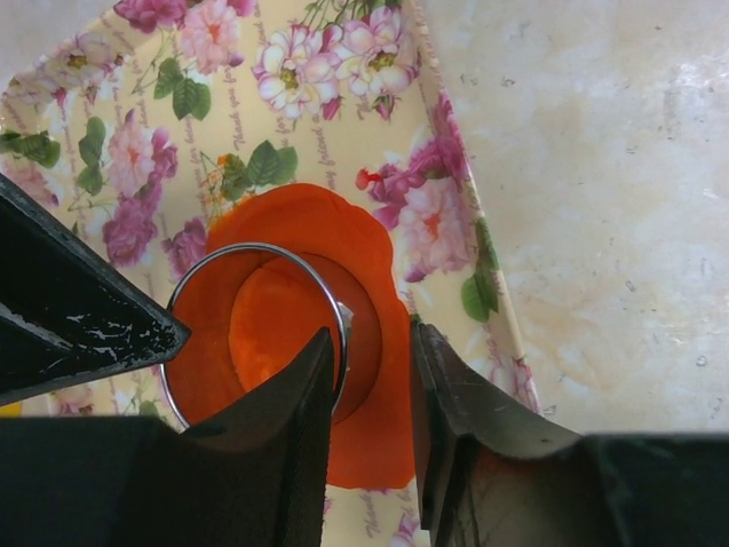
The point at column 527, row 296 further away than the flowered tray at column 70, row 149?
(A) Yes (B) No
B
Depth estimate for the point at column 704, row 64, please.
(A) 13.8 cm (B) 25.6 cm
A
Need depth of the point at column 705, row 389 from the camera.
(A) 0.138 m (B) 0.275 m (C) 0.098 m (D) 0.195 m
A
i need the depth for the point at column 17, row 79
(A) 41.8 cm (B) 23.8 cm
B
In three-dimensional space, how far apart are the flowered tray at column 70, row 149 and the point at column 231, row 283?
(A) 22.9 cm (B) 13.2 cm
B
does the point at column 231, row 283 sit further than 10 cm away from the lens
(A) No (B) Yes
B
